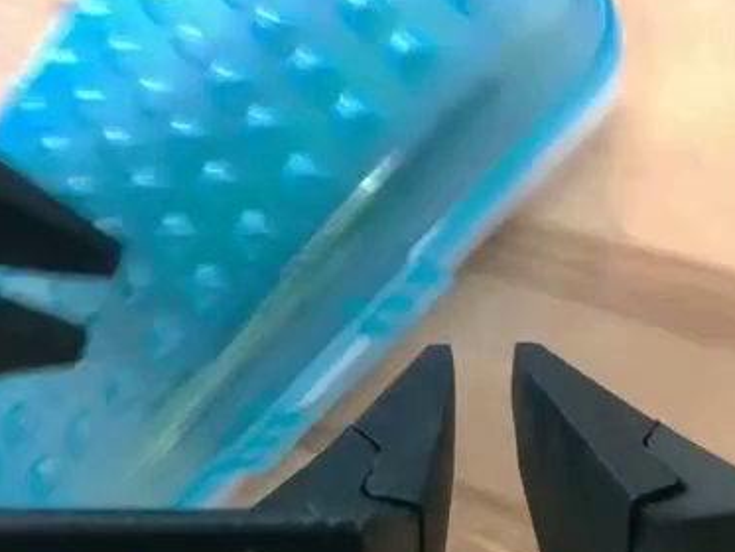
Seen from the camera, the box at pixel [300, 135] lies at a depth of 141 millimetres.
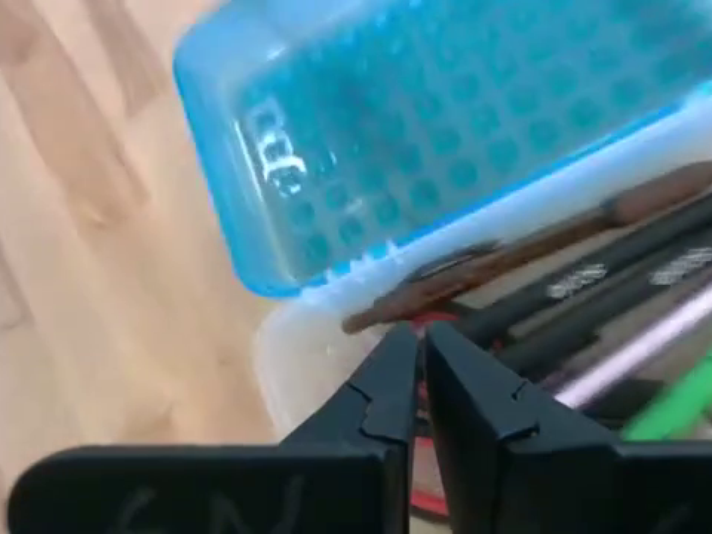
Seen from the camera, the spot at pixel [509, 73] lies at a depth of 194 millimetres.
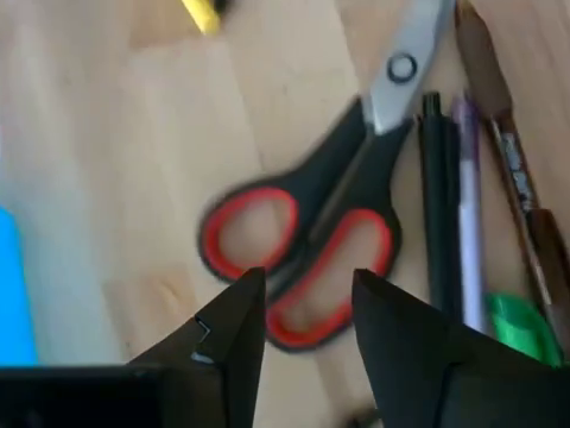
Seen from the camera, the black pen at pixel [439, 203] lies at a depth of 144 millimetres.
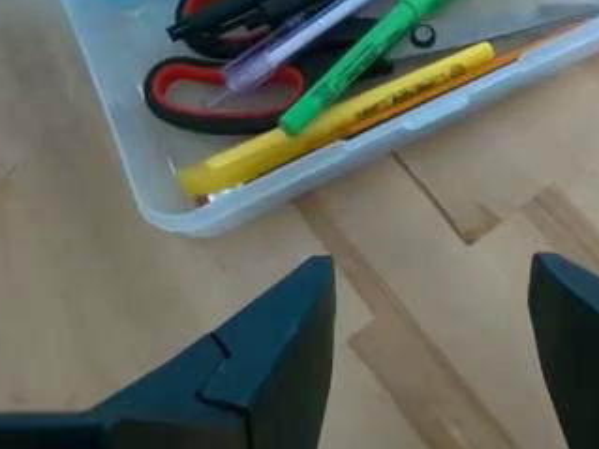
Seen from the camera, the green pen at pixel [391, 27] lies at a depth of 241 millimetres.
